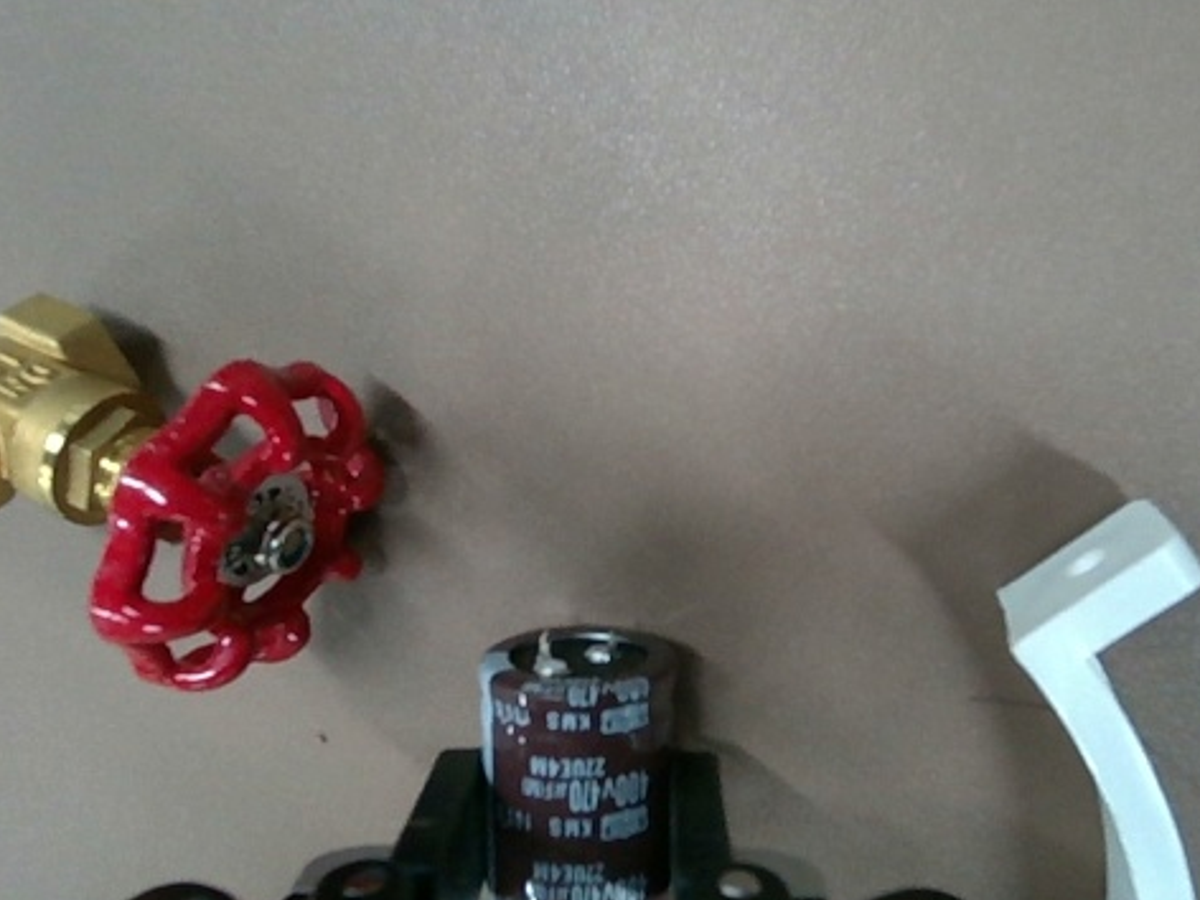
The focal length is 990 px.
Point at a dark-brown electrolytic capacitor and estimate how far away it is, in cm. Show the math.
Pixel: (573, 743)
Opposite edges: (489, 802), (667, 802)
Size in pixels = 667 - 489 = 178 px
True size ≈ 2.7 cm
Depth = focal length · true size / size in pixels = 990 · 2.7 / 178 = 15.0 cm
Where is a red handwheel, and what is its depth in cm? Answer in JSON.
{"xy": [199, 502], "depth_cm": 12.8}
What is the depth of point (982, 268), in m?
0.145
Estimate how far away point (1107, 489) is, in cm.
14.6
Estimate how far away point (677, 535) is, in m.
0.161
